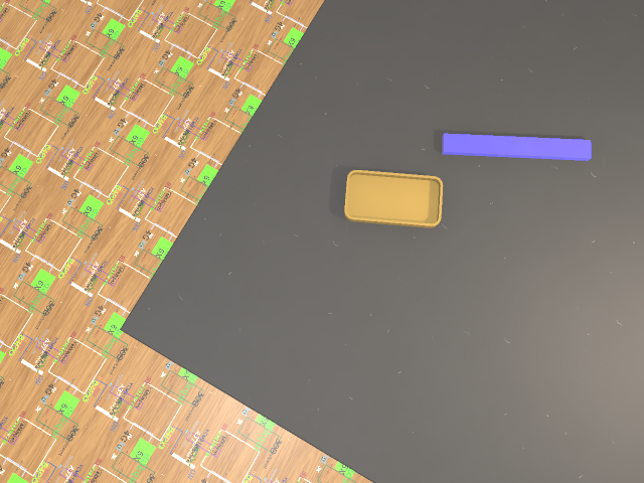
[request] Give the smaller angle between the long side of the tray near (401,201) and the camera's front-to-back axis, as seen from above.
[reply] about 82 deg
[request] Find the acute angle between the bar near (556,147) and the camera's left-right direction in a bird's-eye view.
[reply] about 3 deg
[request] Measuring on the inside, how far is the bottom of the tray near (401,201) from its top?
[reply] about 0.01 meters
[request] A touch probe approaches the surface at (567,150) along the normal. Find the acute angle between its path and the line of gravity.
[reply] about 0 deg
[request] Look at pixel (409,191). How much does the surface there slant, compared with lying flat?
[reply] about 0 deg
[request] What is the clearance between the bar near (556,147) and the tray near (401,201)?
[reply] about 0.04 meters
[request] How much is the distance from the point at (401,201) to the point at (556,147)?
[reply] about 0.23 meters
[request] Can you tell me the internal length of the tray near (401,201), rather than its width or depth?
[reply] about 0.13 meters
